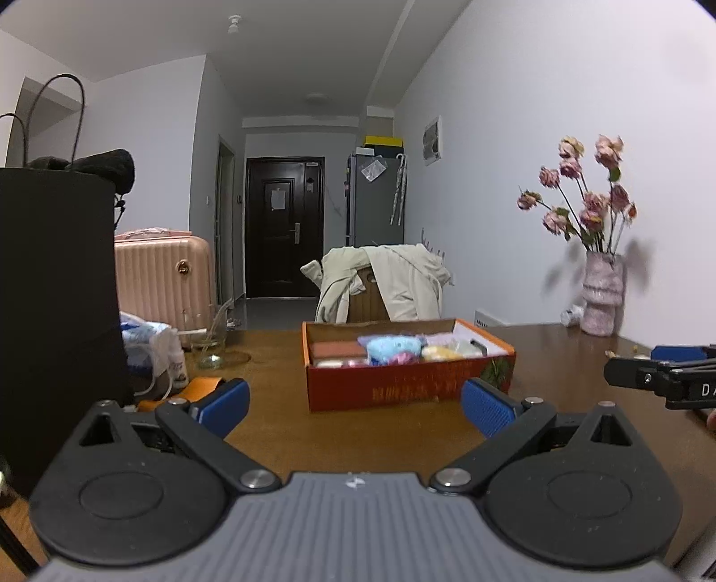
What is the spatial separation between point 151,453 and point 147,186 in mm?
3104

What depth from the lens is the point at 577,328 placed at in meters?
0.86

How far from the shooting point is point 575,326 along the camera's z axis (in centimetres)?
88.2

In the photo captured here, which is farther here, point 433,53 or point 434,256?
point 433,53

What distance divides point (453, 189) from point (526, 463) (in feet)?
7.21

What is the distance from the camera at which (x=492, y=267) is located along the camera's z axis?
5.281ft

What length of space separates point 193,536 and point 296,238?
4.93 metres

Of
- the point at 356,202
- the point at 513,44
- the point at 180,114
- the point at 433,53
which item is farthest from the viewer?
the point at 356,202

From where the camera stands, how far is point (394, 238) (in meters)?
3.26

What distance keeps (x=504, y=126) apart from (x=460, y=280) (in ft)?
3.21

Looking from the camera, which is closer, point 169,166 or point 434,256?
point 434,256

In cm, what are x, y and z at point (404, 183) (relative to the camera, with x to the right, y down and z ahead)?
(46.3, -113.6, 313.6)

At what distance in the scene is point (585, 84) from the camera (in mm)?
766

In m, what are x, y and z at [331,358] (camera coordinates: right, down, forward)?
(-0.044, 0.103, 0.569)

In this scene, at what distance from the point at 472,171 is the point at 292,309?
9.857ft

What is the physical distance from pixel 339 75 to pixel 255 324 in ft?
9.29

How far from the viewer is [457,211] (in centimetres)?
200.5

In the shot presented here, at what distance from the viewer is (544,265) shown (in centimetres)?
117.5

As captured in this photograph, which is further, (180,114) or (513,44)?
(180,114)

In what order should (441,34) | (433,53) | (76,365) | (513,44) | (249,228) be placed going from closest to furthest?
(76,365) < (513,44) < (441,34) < (433,53) < (249,228)

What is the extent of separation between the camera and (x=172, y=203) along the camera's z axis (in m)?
2.47

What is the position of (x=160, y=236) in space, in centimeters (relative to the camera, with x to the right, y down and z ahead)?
(-41.5, -13.2, 61.1)

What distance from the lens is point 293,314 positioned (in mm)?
3935
